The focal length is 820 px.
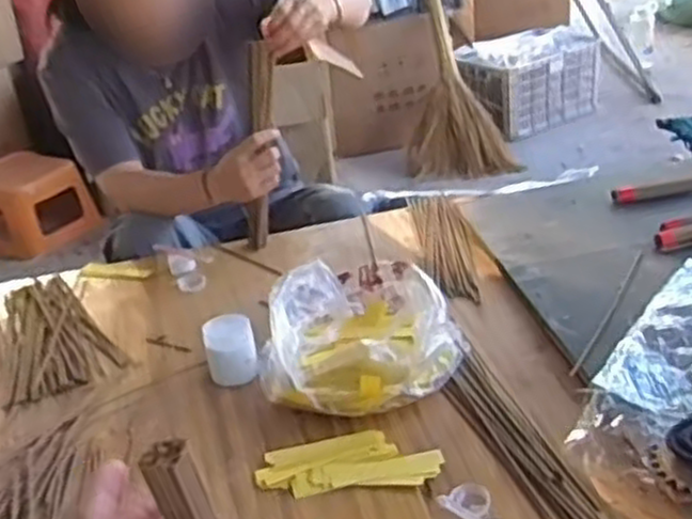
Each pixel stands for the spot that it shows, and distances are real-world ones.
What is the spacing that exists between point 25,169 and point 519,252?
1597 mm

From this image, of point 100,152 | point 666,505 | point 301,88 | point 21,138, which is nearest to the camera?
point 666,505

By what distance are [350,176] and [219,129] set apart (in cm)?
106.4

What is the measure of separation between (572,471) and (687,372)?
17.6 cm

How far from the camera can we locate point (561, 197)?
1.251 m

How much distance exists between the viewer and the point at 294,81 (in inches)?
80.79

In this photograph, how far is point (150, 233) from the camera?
1.289 m

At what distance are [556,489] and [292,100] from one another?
1501mm

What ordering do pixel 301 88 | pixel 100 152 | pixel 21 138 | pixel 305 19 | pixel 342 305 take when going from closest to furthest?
pixel 342 305, pixel 305 19, pixel 100 152, pixel 301 88, pixel 21 138

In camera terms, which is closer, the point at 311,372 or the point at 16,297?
the point at 311,372

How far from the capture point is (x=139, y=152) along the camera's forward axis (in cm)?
138.7

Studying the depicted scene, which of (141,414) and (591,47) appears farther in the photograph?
(591,47)

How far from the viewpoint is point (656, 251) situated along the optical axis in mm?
1066

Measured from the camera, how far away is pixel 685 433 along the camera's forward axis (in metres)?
0.712

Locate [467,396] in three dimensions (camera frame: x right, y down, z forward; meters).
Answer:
(0.130, 0.147, 0.868)

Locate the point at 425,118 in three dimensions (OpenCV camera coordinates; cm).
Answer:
(24.1, -42.4, 248.1)

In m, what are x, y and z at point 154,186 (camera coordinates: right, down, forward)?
(-0.285, -0.109, 1.271)

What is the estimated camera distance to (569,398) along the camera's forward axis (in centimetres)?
84.4

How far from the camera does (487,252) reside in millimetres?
1125

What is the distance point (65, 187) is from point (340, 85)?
2.851 feet

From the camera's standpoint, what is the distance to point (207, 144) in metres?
1.430

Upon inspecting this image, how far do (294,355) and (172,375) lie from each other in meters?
0.174

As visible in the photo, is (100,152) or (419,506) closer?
(419,506)
